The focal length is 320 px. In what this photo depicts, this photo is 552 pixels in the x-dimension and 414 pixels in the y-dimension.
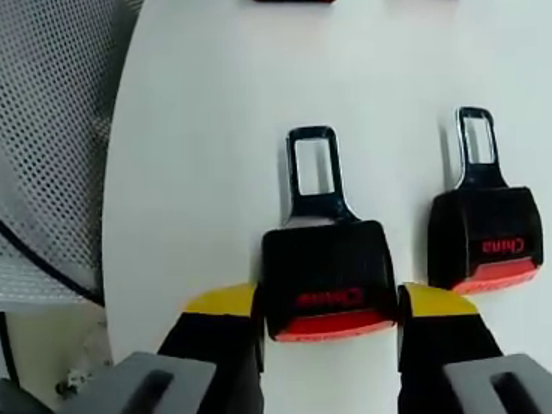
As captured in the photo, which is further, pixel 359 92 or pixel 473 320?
pixel 359 92

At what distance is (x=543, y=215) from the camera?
135 millimetres

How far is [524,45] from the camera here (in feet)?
0.491

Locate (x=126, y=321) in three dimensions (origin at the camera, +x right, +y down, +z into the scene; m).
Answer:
(-0.076, 0.060, 0.141)

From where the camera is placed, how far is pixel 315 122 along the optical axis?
5.88 inches

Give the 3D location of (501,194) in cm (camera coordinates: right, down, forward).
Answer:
(10.3, -0.2, 11.9)

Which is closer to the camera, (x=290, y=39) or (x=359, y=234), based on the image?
(x=359, y=234)

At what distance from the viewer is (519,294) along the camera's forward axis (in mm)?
131

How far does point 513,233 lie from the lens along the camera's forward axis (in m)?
0.113

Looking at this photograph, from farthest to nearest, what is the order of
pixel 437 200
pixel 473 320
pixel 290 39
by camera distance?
1. pixel 290 39
2. pixel 437 200
3. pixel 473 320

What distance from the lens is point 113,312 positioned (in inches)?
5.57

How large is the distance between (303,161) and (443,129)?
0.076m

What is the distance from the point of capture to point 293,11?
6.30 inches

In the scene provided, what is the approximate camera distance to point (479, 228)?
0.116 meters

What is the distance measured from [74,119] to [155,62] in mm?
57

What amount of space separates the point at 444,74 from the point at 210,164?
0.450ft

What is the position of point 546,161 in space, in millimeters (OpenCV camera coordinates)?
(162, -21, 139)

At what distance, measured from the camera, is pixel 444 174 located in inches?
5.59

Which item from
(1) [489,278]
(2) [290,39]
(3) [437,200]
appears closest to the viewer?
(1) [489,278]

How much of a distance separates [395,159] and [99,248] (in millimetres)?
159

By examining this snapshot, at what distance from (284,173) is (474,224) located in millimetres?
89

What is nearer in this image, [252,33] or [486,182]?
[486,182]

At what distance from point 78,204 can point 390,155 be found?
0.161m
